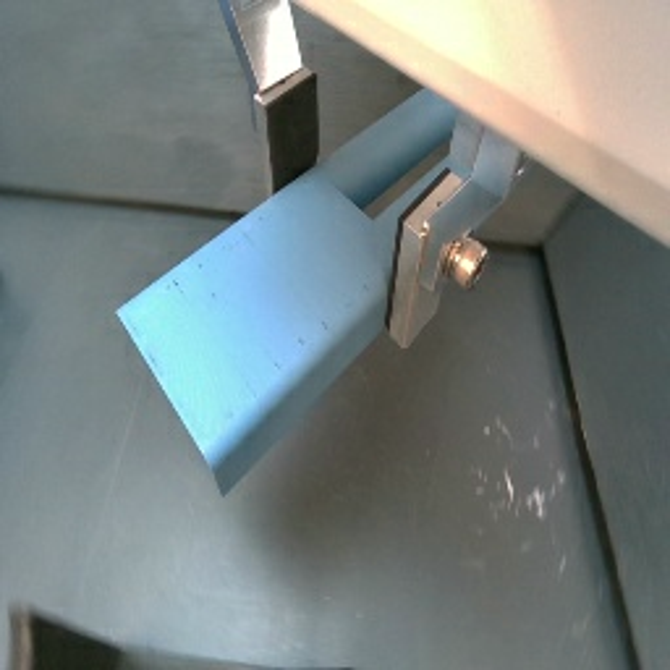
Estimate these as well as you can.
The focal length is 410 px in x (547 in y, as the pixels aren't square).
Operator: Could you estimate how far pixel column 90, row 584 is from the camera?
Robot: 7.5 in
Operator: So how far is pixel column 639, row 331 from pixel column 90, row 584?
Robot: 11.6 in
Operator: Camera distance of pixel column 427, row 270?
Robot: 4.5 in
Operator: Please report the distance between the lens and pixel column 598, row 242.
Robot: 10.0 in
Operator: Please compute the straight-line distance between pixel column 187, row 475 and pixel column 427, row 270.
Robot: 6.3 in
